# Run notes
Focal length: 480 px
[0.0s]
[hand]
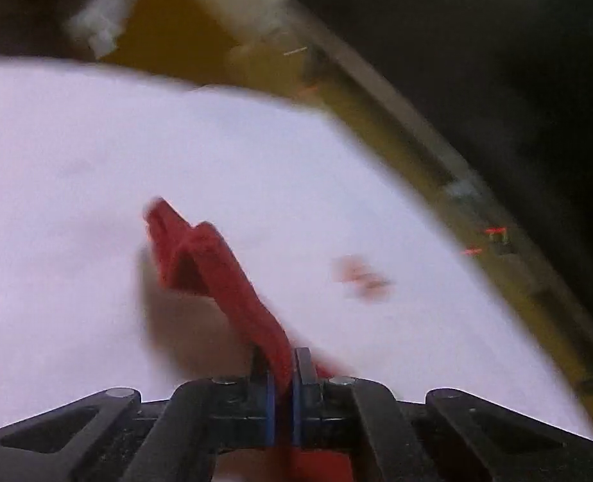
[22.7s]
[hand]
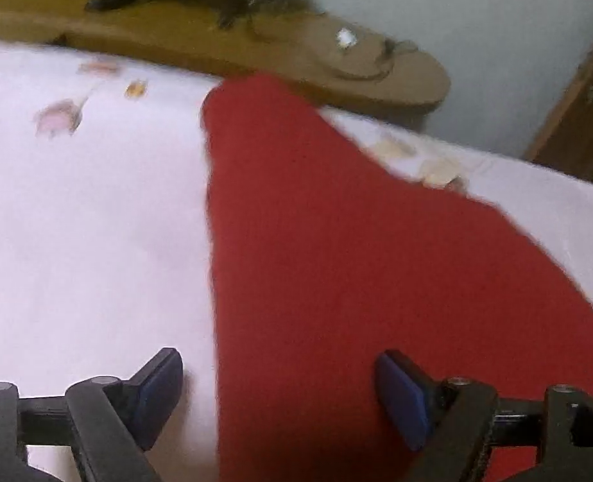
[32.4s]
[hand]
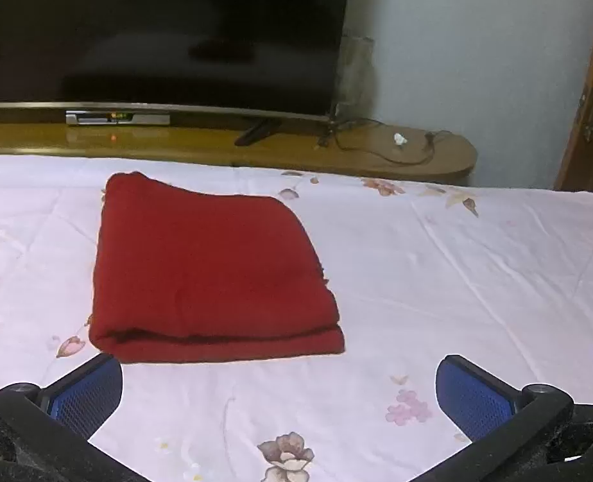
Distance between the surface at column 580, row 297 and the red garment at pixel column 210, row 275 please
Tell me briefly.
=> Straight line: 48.7 centimeters.
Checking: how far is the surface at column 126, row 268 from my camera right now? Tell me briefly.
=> Somewhere near 44.3 centimeters.
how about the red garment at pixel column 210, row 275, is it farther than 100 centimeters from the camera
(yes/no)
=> no
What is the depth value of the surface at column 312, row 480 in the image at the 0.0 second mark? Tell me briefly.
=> 12.7 centimeters, roughly.
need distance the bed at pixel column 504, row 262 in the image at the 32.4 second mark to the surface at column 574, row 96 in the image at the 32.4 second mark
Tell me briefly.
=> My estimate is 131.0 centimeters.
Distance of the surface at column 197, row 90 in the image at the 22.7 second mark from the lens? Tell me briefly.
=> Roughly 34.9 centimeters.
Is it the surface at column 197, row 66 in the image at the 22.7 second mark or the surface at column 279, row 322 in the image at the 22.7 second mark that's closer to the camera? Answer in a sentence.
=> The surface at column 279, row 322 in the image at the 22.7 second mark sits closer.
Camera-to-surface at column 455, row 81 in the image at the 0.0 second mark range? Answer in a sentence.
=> The surface at column 455, row 81 in the image at the 0.0 second mark sits about 81.1 centimeters away.
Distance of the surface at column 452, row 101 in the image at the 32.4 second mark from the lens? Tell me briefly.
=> I'd say 149.4 centimeters.
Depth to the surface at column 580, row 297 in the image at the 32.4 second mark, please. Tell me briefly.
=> 57.4 centimeters from the camera.
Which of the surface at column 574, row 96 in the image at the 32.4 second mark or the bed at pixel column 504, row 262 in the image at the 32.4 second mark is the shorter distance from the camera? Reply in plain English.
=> The bed at pixel column 504, row 262 in the image at the 32.4 second mark, I think.
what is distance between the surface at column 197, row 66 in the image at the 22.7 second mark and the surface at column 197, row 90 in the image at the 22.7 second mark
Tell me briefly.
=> Just about 30.3 centimeters.
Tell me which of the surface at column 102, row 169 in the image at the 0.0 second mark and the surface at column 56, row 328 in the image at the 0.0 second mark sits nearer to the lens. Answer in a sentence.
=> That's the surface at column 56, row 328 in the image at the 0.0 second mark.
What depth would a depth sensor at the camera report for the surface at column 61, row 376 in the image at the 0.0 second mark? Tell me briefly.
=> 11.6 centimeters.
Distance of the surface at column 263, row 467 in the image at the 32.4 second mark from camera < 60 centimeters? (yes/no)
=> yes
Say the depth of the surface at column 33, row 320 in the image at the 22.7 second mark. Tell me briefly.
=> 17.1 centimeters.
